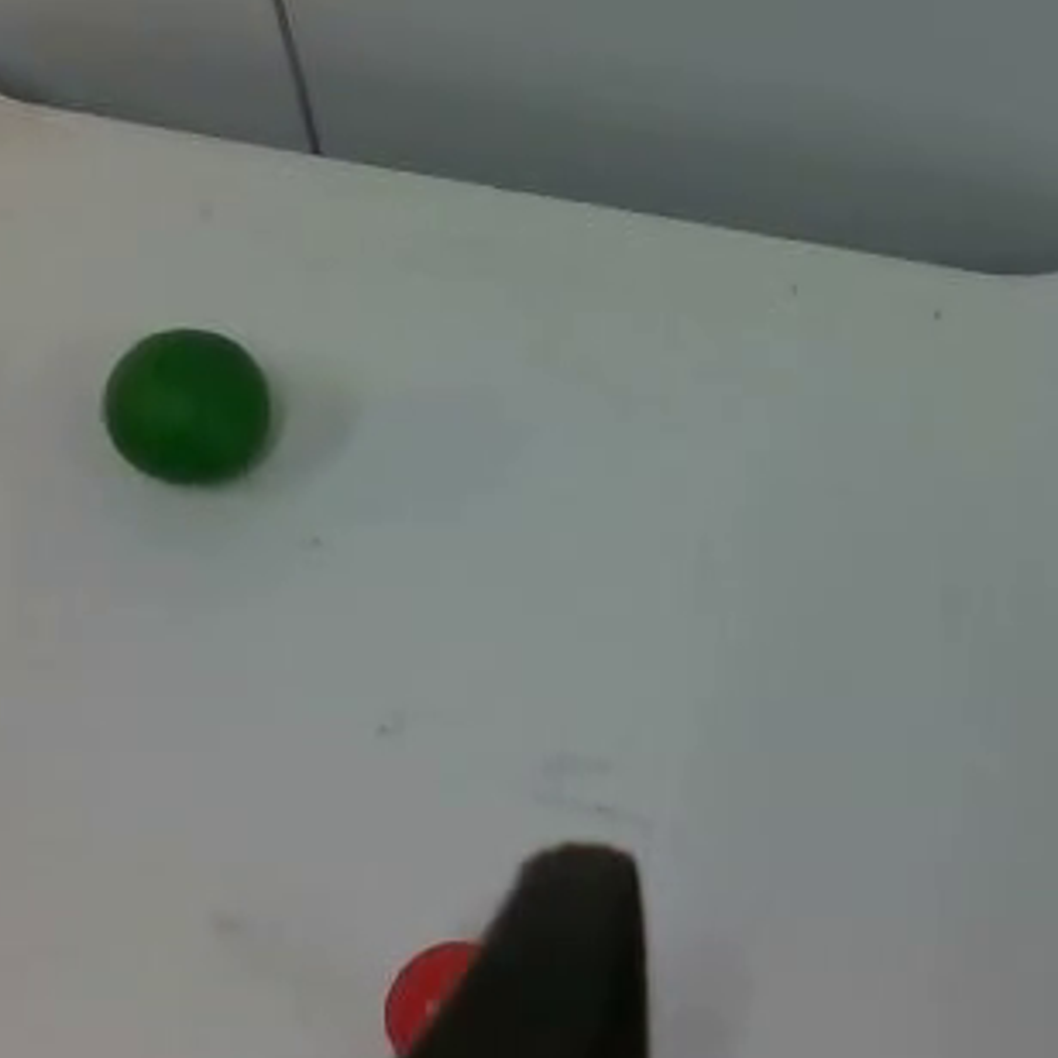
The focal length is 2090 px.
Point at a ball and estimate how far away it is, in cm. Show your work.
Pixel: (187, 403)
Edges: (101, 407), (276, 407)
Size in pixels = 276 − 101 = 175 px
True size ≈ 4.7 cm
Distance from the camera = focal length × true size / size in pixels = 2090 × 4.7 / 175 = 56.1 cm
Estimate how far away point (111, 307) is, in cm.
64.7
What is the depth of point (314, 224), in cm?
66.8
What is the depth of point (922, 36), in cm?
61.9
